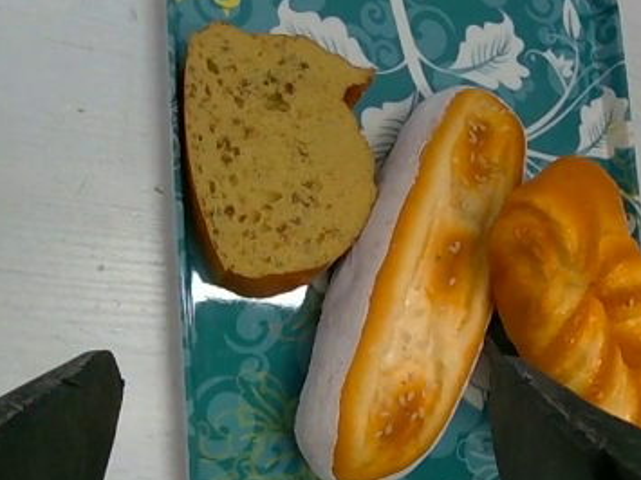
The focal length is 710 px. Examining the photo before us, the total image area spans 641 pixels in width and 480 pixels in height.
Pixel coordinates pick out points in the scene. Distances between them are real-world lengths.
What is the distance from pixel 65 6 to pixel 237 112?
9.0 cm

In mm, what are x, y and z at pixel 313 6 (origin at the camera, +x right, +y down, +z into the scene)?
(-4, -116, 362)

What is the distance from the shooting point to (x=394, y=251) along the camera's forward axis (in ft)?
1.015

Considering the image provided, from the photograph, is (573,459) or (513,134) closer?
(573,459)

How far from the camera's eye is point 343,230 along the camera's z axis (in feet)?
1.048

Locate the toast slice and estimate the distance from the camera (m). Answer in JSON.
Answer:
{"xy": [278, 159], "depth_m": 0.314}

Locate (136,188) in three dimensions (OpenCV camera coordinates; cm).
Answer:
(-8.2, -2.2, 31.7)

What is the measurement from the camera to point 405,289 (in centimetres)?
30.4

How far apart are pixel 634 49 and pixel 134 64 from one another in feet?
1.008

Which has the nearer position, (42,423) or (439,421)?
(42,423)

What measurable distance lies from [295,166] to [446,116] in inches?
3.08

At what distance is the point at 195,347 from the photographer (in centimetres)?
31.3

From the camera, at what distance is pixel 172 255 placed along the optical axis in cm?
31.8

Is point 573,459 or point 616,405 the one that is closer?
point 573,459

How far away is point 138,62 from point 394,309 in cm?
16.0

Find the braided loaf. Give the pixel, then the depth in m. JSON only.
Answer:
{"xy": [602, 304], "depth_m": 0.320}

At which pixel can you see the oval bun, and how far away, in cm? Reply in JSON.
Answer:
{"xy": [412, 295], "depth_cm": 30.5}

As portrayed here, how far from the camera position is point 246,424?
0.314 m

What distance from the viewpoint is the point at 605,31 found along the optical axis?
0.428 metres

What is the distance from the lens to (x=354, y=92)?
33.9cm
